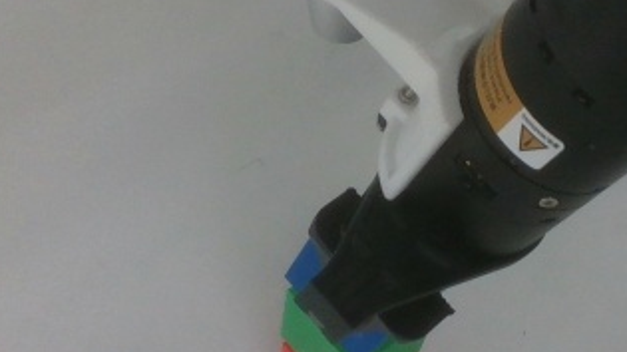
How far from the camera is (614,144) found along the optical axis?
8.67 inches

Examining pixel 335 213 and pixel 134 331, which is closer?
pixel 335 213

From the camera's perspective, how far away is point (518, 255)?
287 millimetres

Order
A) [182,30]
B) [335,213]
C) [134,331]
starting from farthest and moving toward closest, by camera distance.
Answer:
[182,30], [134,331], [335,213]

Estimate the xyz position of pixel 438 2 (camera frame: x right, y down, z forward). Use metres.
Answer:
(0.037, -0.051, 0.264)

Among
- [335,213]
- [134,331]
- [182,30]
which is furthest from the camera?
[182,30]

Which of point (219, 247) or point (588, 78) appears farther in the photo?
point (219, 247)

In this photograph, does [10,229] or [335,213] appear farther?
[10,229]

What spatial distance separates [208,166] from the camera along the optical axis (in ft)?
1.95

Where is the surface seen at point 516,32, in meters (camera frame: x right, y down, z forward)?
(0.051, -0.036, 0.225)

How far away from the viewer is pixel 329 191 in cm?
58.4

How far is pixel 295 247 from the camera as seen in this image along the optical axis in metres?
0.56

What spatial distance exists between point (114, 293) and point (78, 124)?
5.14 inches

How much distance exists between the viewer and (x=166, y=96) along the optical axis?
624 mm

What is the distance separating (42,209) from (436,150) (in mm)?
367

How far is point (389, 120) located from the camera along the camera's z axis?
0.915ft

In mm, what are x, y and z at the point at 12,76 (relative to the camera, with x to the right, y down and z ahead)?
(-199, -66, 622)

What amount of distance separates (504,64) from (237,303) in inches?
13.19

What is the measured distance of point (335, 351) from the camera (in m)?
0.39

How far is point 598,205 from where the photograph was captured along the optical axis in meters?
0.58

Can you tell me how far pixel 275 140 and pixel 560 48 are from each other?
1.331 feet

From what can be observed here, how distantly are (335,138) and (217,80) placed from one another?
0.09 m

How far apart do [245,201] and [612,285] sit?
0.24 metres
